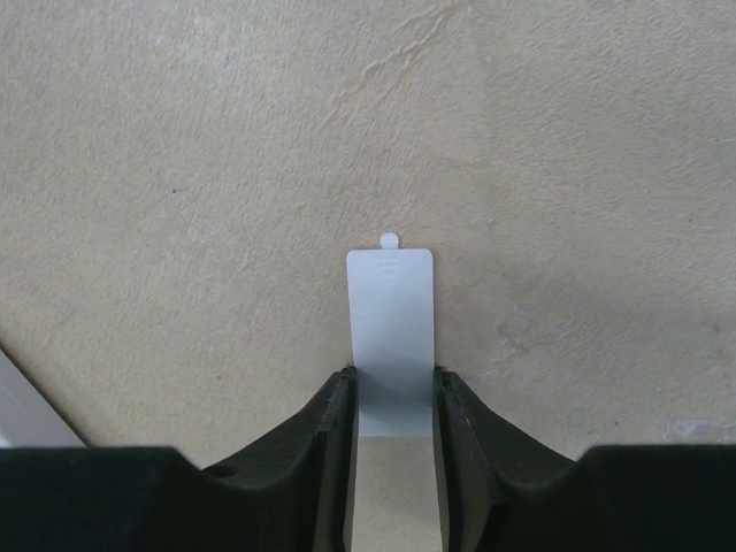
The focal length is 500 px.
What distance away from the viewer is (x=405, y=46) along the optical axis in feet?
0.402

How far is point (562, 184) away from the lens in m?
0.130

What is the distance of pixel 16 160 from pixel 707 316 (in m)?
0.199

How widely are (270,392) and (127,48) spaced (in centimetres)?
10.2

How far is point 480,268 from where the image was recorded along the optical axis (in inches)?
5.48

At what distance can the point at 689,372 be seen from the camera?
144 millimetres

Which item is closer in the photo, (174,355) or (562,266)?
(562,266)

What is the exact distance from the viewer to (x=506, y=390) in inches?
5.96

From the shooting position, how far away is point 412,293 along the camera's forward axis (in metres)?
0.142

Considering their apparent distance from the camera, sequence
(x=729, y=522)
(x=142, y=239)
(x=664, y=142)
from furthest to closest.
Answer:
(x=142, y=239) → (x=664, y=142) → (x=729, y=522)

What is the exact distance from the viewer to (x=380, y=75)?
0.411 ft

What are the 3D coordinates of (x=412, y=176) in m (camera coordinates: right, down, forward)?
(0.012, -0.026, 0.133)

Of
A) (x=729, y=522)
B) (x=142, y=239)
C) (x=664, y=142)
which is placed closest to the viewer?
(x=729, y=522)

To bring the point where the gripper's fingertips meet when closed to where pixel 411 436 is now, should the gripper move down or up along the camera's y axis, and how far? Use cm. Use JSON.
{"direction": "down", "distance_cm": 2.3}

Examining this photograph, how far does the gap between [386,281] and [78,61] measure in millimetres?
96

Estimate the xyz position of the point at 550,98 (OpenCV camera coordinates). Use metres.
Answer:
(0.046, -0.045, 0.123)

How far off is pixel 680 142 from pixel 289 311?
0.380 feet

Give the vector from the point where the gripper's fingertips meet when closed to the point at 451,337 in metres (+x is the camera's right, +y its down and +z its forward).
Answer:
(0.016, -0.010, 0.000)

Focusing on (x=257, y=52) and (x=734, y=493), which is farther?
(x=257, y=52)

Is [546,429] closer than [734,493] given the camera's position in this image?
No

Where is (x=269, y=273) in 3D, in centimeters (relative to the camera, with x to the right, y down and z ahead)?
(-2.8, -0.1, 14.5)

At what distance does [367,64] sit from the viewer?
125 millimetres

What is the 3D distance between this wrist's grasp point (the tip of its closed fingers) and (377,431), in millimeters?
24

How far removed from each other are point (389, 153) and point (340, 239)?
2.7cm

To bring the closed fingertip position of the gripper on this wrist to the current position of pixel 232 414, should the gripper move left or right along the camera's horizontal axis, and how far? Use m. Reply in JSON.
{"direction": "left", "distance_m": 0.052}

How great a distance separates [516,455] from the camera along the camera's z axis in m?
0.076

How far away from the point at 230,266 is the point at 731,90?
14.0cm
